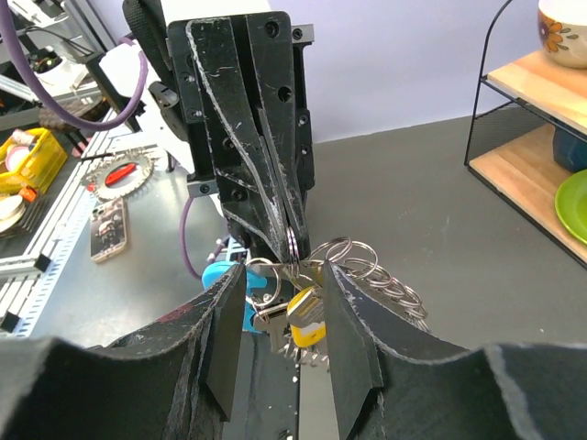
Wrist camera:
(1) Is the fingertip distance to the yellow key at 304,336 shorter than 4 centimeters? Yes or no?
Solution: no
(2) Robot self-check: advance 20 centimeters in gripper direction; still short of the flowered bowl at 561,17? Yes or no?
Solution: yes
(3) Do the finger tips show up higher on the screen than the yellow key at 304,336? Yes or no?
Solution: yes
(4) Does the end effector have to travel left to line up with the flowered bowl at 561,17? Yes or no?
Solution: no
